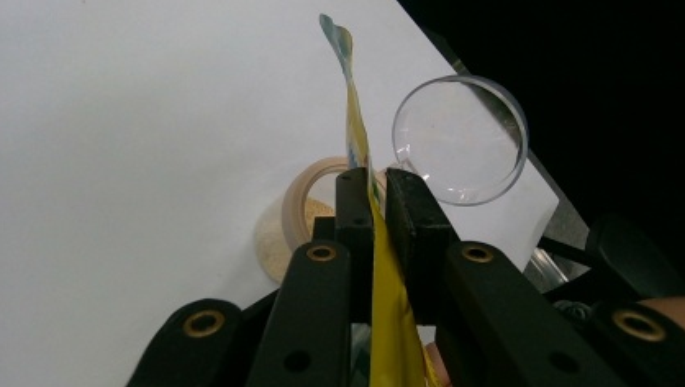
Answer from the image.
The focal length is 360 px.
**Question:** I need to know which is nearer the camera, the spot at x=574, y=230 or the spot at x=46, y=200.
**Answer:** Closer: the spot at x=46, y=200

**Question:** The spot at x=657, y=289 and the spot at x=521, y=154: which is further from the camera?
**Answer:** The spot at x=657, y=289, I'd say.

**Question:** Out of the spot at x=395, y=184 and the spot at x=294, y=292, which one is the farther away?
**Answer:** The spot at x=395, y=184 is further.

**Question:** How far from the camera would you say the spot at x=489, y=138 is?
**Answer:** Its depth is about 0.200 meters.

